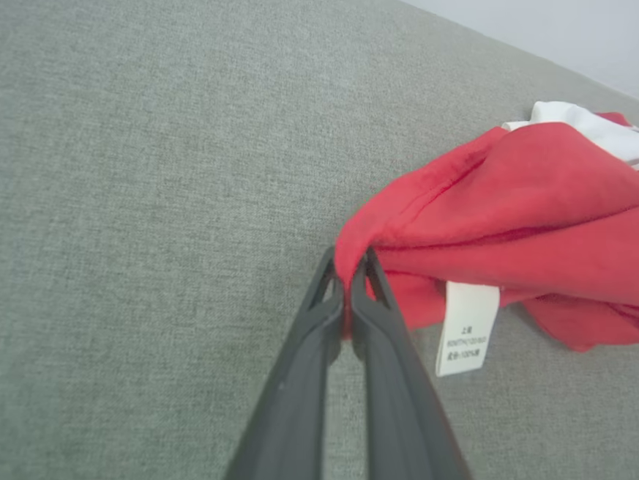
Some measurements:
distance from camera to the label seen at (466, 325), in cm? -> It's about 12.9 centimetres away.
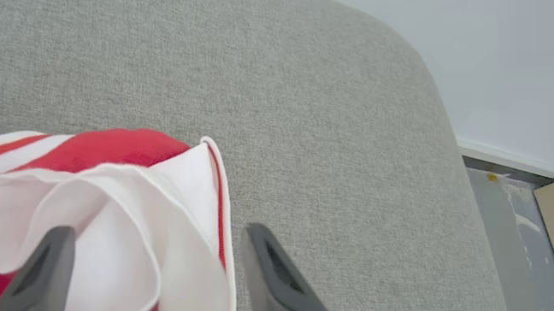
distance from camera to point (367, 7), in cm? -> It's about 58.7 centimetres away.
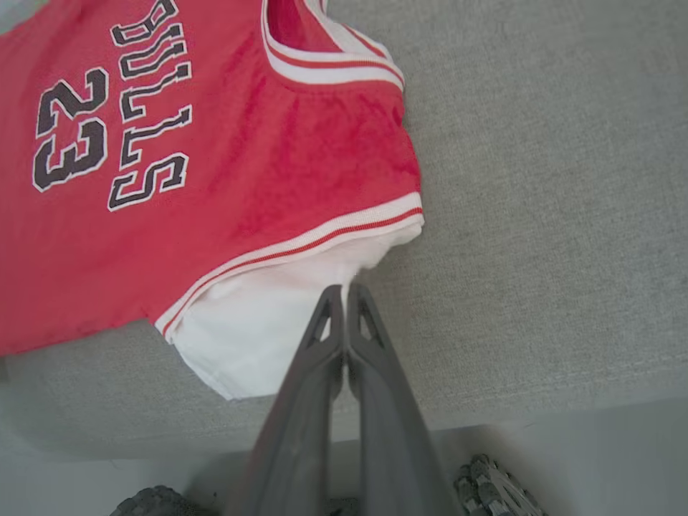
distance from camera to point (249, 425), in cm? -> It's about 22.4 centimetres away.
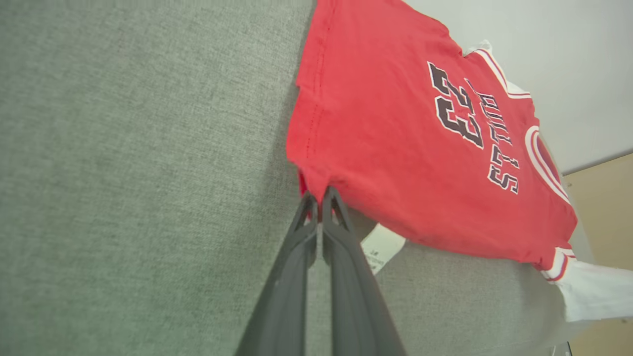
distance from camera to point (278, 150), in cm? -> It's about 14.1 centimetres away.
